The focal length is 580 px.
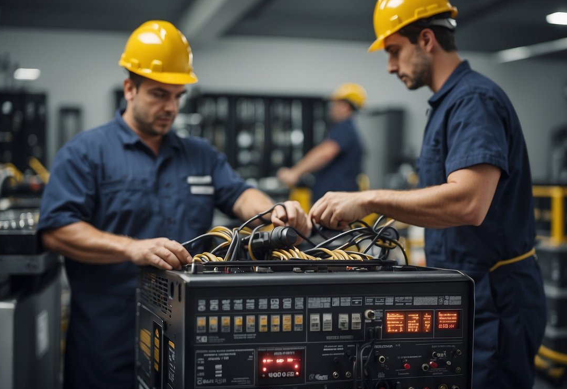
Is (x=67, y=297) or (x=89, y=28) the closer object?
(x=67, y=297)

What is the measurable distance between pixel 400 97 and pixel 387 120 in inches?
18.8

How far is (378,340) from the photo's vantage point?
895 mm

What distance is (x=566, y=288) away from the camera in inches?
134

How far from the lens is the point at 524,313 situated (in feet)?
4.49

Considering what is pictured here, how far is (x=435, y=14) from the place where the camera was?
4.80ft

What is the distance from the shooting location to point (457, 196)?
123 cm

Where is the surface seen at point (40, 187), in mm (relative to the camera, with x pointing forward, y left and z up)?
(4171, 1747, 47)

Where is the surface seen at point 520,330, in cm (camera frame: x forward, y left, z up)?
(136, -55, -32)

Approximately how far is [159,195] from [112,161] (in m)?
0.16

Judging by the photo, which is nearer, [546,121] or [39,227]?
[39,227]

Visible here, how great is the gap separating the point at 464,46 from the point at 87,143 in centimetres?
764

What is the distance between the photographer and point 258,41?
26.3 feet

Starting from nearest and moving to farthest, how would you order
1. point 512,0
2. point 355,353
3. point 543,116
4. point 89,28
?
point 355,353 → point 512,0 → point 89,28 → point 543,116

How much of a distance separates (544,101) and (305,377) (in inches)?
361

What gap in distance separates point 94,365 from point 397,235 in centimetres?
88

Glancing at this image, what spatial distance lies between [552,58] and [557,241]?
6.49 metres

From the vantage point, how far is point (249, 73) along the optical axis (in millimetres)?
8002

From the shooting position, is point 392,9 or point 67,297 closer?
point 392,9

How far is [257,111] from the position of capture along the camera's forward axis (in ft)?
25.7

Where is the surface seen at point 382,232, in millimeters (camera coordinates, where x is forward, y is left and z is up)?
(1171, -200, -76)

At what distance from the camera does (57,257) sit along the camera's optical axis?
174 cm

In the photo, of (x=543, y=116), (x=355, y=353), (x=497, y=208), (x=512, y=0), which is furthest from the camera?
(x=543, y=116)
